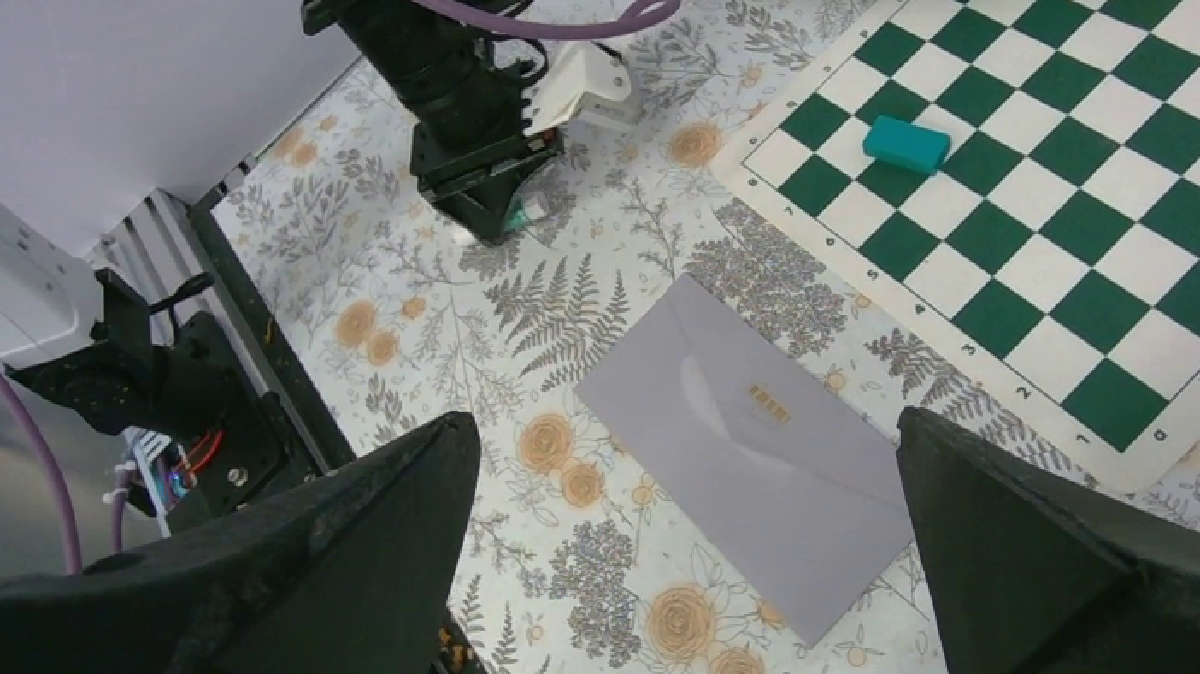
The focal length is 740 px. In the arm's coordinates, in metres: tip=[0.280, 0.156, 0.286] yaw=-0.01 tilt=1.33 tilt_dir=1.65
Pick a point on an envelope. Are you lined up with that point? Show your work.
Envelope: at (771, 462)
Spot straight below the gripper: (871, 580)
Error right in the image ≈ -0.051 m
Error up in the image ≈ 0.068 m
Image right, in the arm's axes = (cos(yaw), sin(yaw)) = (cos(-0.01), sin(-0.01)) = (1.000, -0.010)
Image up, in the arm's axes = (-sin(yaw), cos(yaw)) = (0.010, 1.000)
Move = error right × image right + error up × image up = -0.051 × (1.000, -0.010) + 0.068 × (0.010, 1.000) = (-0.050, 0.069) m
New position = tip + move = (0.280, 0.156) + (-0.050, 0.069) = (0.230, 0.225) m
Distance to move = √((-0.050)² + 0.069²) = 0.085 m
Lined up (within 0.02 m)? 0.085 ≥ 0.02, so no
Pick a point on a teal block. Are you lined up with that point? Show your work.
Teal block: at (903, 144)
Spot straight below the gripper: (871, 580)
Error right in the image ≈ 0.049 m
Error up in the image ≈ 0.260 m
Image right, in the arm's axes = (cos(yaw), sin(yaw)) = (cos(-0.01), sin(-0.01)) = (1.000, -0.010)
Image up, in the arm's axes = (-sin(yaw), cos(yaw)) = (0.010, 1.000)
Move = error right × image right + error up × image up = 0.049 × (1.000, -0.010) + 0.260 × (0.010, 1.000) = (0.052, 0.260) m
New position = tip + move = (0.280, 0.156) + (0.052, 0.260) = (0.332, 0.416) m
Distance to move = √(0.052² + 0.260²) = 0.265 m
Lined up (within 0.02 m)? 0.265 ≥ 0.02, so no
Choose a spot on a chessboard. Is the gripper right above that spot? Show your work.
Chessboard: at (1113, 257)
Spot straight below the gripper: (871, 580)
Error right in the image ≈ 0.150 m
Error up in the image ≈ 0.165 m
Image right, in the arm's axes = (cos(yaw), sin(yaw)) = (cos(-0.01), sin(-0.01)) = (1.000, -0.010)
Image up, in the arm's axes = (-sin(yaw), cos(yaw)) = (0.010, 1.000)
Move = error right × image right + error up × image up = 0.150 × (1.000, -0.010) + 0.165 × (0.010, 1.000) = (0.152, 0.164) m
New position = tip + move = (0.280, 0.156) + (0.152, 0.164) = (0.432, 0.320) m
Distance to move = √(0.152² + 0.164²) = 0.224 m
Lined up (within 0.02 m)? 0.224 ≥ 0.02, so no
